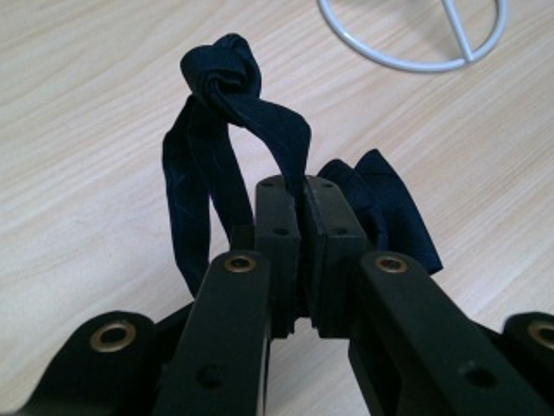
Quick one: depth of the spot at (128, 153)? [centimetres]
21.6 cm.
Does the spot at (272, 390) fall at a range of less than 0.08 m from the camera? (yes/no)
No.
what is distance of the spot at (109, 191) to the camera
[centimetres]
20.8 cm.
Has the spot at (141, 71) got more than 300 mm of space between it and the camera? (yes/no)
No.
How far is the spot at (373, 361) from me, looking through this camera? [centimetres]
7.5 cm.
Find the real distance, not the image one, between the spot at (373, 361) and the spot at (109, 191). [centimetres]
17.9 cm.
